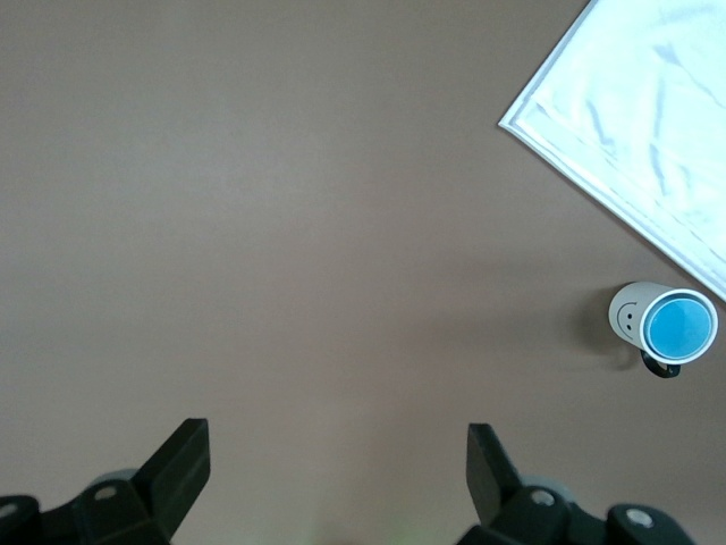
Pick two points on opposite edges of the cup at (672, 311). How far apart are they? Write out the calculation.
Actual span ~ 9.2 cm
Edges: (635, 345), (695, 291)
Apparent span = sqrt((695 - 635)**2 + (345 - 291)**2) = 81 px
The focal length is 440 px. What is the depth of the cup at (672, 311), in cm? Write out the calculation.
Distance from the camera = focal length * actual span / apparent span = 440 * 9.2 / 81 = 50.0 cm
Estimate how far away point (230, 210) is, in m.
0.59
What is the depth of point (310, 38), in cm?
56.0
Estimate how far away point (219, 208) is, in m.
0.59
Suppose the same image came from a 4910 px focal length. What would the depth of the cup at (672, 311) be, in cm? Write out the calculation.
Distance from the camera = focal length * actual span / apparent span = 4910 * 9.2 / 81 = 557.7 cm
